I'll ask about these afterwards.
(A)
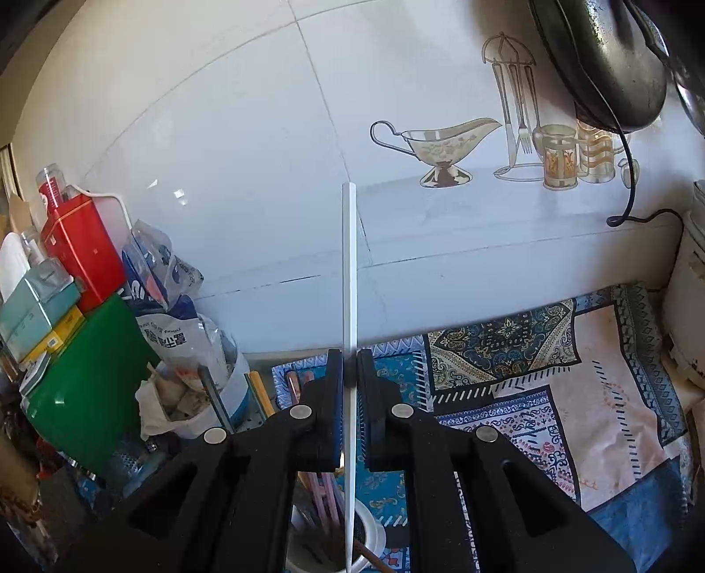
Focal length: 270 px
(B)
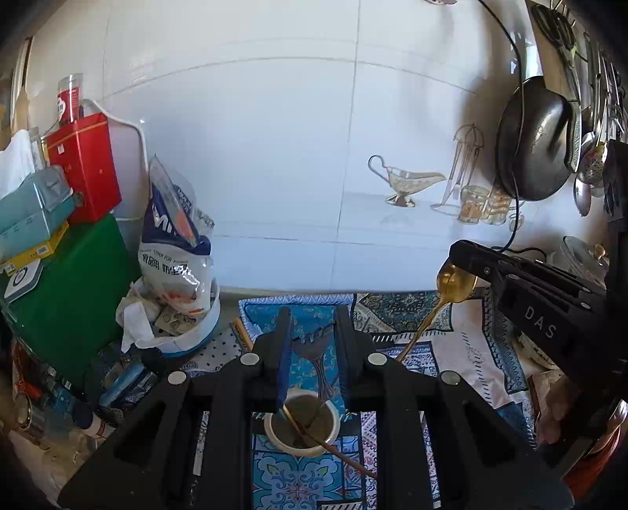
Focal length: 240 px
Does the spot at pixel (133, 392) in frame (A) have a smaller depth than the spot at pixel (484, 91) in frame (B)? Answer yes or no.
no
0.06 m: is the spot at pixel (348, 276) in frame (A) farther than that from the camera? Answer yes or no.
yes
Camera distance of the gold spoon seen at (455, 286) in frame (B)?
approx. 0.157 m
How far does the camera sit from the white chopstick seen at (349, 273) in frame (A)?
approx. 0.130 m
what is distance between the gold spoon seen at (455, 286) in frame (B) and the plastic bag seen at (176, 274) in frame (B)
approx. 0.347 m
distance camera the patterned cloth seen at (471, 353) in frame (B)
approx. 0.411 m
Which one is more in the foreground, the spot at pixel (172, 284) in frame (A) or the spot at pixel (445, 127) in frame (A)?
the spot at pixel (445, 127) in frame (A)
